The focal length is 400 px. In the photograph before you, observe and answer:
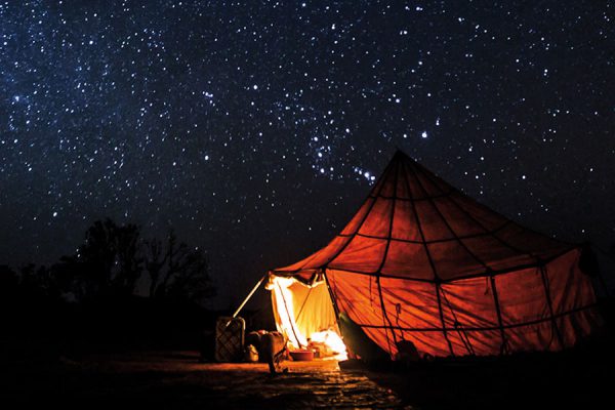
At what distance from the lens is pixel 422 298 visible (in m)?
7.52

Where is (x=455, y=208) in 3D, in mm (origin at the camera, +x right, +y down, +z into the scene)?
(3232, 78, 8812)

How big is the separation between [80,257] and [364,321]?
82.0 ft

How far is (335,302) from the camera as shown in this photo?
7.64 metres

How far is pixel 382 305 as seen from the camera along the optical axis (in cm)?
766

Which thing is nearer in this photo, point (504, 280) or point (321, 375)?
point (321, 375)

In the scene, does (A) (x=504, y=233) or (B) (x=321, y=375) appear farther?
(A) (x=504, y=233)

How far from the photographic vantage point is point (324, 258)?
28.2ft

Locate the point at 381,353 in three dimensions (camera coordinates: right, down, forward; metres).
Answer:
(1.27, 2.53, 6.91)

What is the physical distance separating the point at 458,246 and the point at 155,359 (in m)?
6.83

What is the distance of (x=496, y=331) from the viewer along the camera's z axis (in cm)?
719

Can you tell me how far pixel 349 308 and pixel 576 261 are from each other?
13.9 feet

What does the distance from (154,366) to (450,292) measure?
18.1 feet

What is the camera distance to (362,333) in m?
7.11

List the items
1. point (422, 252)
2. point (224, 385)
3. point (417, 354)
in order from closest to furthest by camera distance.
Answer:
1. point (224, 385)
2. point (417, 354)
3. point (422, 252)

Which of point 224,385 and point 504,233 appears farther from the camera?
point 504,233

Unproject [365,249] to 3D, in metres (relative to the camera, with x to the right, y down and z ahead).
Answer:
(1.23, 0.95, 8.58)

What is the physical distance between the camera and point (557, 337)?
23.1 ft

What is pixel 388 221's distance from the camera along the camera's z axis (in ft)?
29.1

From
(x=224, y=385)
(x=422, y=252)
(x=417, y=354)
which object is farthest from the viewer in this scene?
(x=422, y=252)

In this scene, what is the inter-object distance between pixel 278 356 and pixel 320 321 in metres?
3.35

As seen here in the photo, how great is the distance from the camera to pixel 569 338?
7062 mm

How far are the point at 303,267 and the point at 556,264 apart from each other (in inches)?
184
